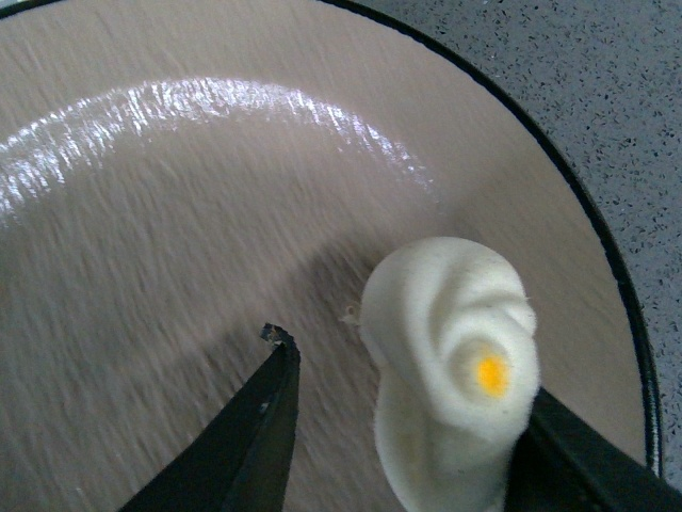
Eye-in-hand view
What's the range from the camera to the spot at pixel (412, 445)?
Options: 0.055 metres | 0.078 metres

0.078 metres

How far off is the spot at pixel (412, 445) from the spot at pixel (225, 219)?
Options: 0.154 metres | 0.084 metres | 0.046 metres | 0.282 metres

0.084 metres

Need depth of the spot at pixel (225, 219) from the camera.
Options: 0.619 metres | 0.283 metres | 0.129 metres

0.129 metres

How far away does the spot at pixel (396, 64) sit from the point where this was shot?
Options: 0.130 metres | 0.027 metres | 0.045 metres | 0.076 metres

0.130 metres

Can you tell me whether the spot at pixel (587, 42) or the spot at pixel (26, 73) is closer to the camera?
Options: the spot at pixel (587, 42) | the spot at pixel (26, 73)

the spot at pixel (26, 73)

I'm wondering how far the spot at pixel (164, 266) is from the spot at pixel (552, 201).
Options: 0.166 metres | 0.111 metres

0.111 metres

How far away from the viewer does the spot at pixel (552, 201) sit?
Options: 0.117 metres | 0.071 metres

0.117 metres

